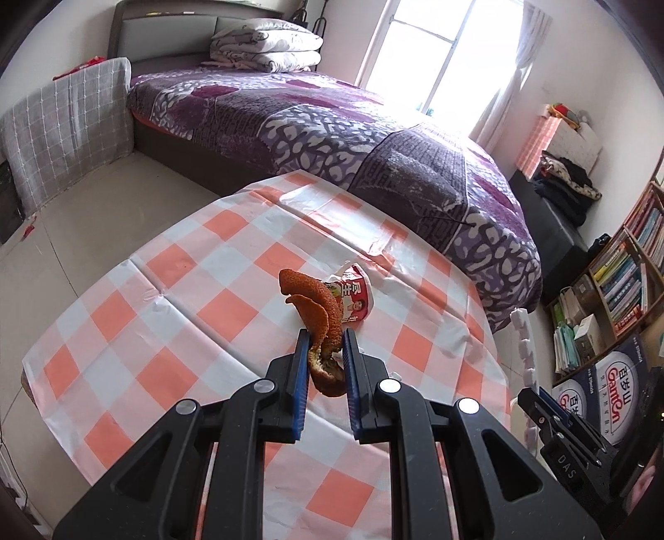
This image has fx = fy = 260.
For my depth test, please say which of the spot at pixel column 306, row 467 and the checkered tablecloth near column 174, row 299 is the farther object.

My answer is the checkered tablecloth near column 174, row 299.

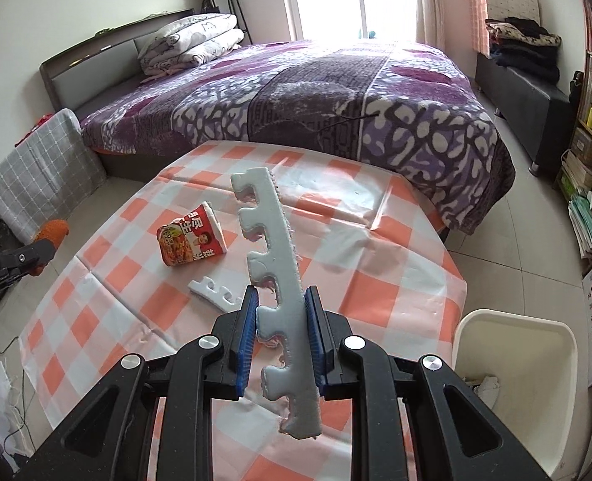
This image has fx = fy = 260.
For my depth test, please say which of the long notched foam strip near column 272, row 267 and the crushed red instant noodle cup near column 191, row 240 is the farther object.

My answer is the crushed red instant noodle cup.

